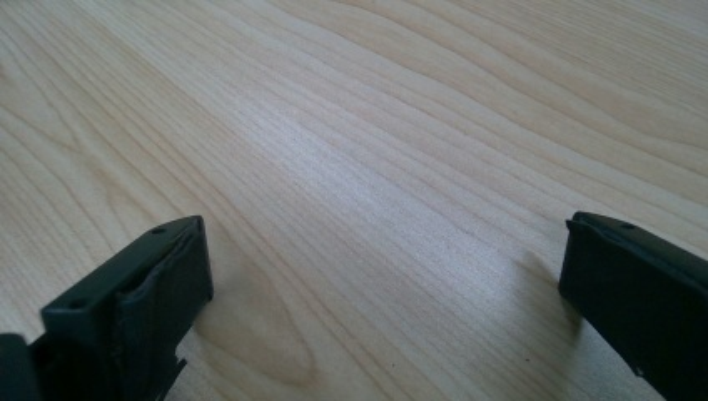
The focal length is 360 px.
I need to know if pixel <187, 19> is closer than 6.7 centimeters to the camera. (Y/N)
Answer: N.
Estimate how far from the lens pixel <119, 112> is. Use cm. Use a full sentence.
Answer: Measured from the camera, pixel <119, 112> is 12.3 centimeters away.
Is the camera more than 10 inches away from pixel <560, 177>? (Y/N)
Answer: N.
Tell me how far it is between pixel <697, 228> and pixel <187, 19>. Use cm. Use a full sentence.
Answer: Measured in 3D, the distance from pixel <697, 228> to pixel <187, 19> is 18.8 centimeters.
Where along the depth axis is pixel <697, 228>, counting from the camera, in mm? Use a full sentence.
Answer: Seen from the camera, pixel <697, 228> lies at a depth of 103 millimeters.
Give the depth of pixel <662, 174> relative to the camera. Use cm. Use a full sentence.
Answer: The distance from the camera to pixel <662, 174> is 11.1 centimeters.
